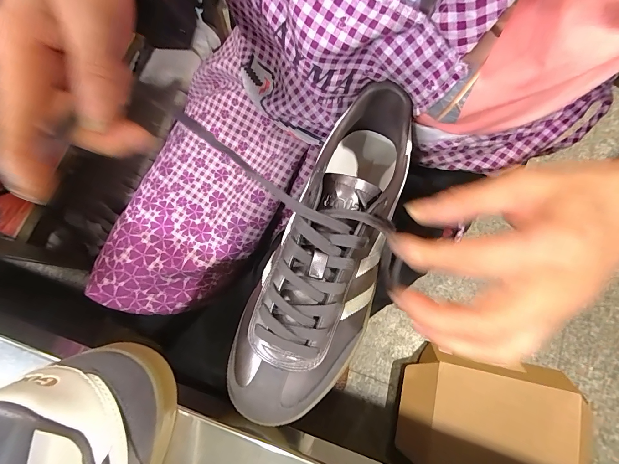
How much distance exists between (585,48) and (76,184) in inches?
38.71

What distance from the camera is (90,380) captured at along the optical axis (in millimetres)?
161

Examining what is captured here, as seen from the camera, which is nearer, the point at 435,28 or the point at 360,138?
the point at 435,28

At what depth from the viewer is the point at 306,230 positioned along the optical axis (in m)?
0.212

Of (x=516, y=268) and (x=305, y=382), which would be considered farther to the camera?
(x=305, y=382)

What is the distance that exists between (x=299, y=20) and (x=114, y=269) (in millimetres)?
342

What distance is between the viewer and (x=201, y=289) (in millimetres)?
412

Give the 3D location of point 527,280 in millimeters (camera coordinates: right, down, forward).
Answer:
(101, 23, 147)

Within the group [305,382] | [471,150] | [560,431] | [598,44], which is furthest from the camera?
[560,431]

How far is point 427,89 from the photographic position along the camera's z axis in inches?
8.24

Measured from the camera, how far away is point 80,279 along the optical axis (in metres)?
1.002

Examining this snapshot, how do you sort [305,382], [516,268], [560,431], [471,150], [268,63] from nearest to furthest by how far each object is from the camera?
[516,268], [305,382], [471,150], [268,63], [560,431]

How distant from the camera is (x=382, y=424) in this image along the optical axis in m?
0.874

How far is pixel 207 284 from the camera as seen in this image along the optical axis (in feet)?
1.345

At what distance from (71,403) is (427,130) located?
0.287m

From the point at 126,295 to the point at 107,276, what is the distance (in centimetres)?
3.1

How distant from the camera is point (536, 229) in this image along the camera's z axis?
0.474 feet

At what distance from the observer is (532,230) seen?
0.146 meters

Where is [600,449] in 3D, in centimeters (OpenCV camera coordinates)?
(78.2, 58.4, 85.8)

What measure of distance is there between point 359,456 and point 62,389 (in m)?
0.870

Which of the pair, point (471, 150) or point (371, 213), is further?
point (471, 150)

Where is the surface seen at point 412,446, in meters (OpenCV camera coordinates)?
(0.248, 0.517, 0.769)

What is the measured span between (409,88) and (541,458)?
3.151 feet
